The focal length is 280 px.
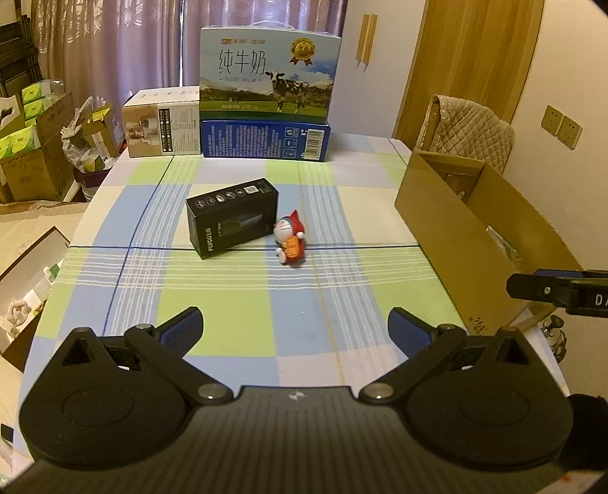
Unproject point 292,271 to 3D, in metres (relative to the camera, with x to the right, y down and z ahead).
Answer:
(-0.006, 0.043, 0.407)

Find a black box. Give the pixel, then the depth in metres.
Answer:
(231, 221), 0.387 metres

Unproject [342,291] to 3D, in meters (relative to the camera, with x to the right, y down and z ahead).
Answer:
(0.065, 0.070, 0.391)

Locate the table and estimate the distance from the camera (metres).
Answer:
(227, 304), 0.353 metres

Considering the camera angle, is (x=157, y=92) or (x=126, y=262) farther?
(x=157, y=92)

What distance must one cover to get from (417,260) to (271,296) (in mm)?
255

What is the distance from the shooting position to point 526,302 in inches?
9.64

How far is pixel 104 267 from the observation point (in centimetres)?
35.9

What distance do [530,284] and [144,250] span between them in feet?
1.555

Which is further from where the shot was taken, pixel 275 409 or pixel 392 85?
pixel 392 85

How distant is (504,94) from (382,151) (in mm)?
580

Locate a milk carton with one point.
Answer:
(268, 72)

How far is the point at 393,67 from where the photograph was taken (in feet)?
2.528

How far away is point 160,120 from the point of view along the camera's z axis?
529 millimetres

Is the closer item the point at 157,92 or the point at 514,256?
the point at 514,256

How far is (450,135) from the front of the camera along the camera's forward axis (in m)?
0.762

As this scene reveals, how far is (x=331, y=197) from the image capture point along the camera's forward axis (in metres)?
0.548

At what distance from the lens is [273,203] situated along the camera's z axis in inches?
16.29

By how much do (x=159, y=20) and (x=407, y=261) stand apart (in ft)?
5.206

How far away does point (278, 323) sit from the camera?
341mm

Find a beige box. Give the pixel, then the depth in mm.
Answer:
[163,127], 540 mm

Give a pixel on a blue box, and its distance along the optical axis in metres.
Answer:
(265, 138), 0.589 metres
